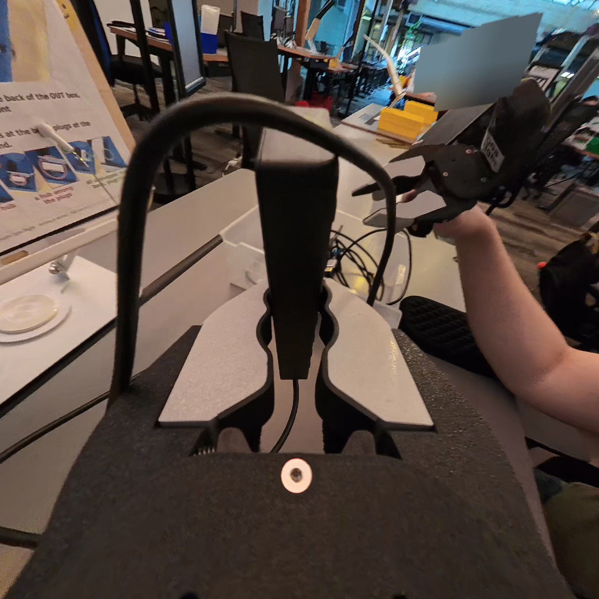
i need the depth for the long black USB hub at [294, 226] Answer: Around 3.0 in.
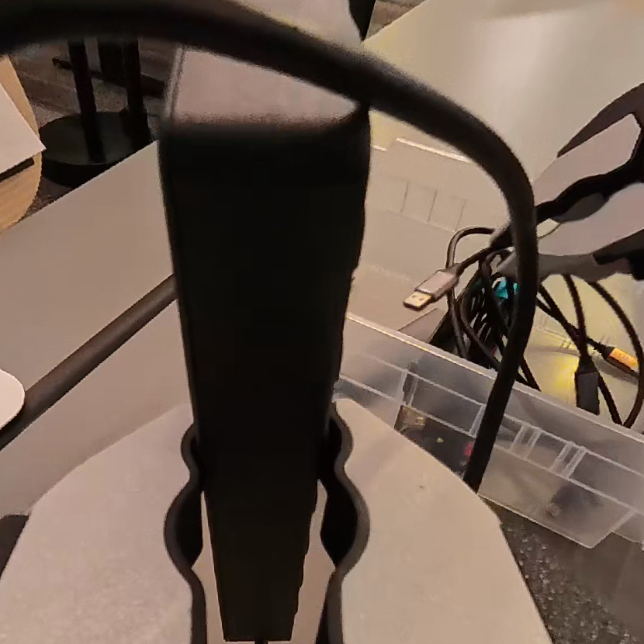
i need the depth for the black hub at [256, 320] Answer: Around 3.3 in.
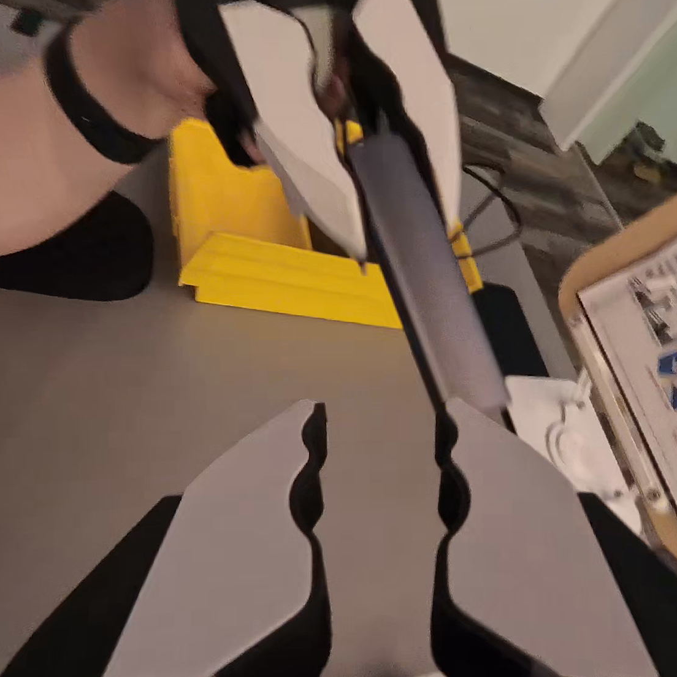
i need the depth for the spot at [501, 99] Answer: Around 130.2 in.
